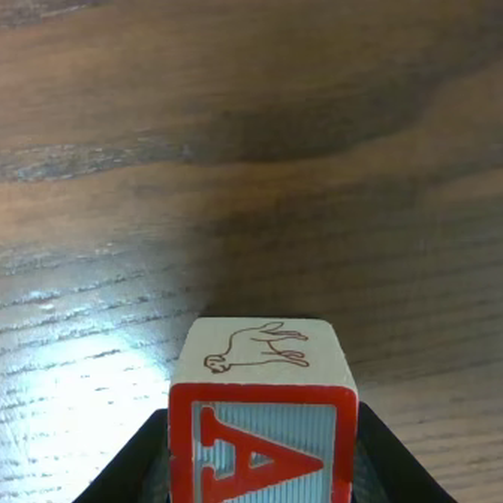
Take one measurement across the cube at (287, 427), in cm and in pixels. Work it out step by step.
Real span ≈ 2.8 cm
Edge pixels: (169, 426), (355, 429)
Span in pixels = √((355 - 169)² + (429 - 426)²) = 186 px
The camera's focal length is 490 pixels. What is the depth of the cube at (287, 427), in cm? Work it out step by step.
Distance from the camera = focal length × real span / span in pixels = 490 × 2.8 / 186 = 7.4 cm
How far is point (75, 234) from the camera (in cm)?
10.2
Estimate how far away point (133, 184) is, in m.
0.099
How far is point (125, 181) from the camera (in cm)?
9.9
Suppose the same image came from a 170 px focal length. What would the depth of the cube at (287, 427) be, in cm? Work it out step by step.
Distance from the camera = focal length × real span / span in pixels = 170 × 2.8 / 186 = 2.6 cm
